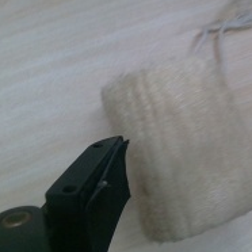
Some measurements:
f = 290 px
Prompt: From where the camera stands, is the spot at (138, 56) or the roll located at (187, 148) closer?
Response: roll located at (187, 148)

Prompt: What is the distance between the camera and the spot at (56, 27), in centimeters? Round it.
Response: 18

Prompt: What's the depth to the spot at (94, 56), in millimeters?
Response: 178

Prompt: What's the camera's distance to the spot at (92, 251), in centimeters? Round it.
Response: 7

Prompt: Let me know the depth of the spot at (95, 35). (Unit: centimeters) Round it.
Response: 18

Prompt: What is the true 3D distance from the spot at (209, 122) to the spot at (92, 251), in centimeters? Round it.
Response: 7

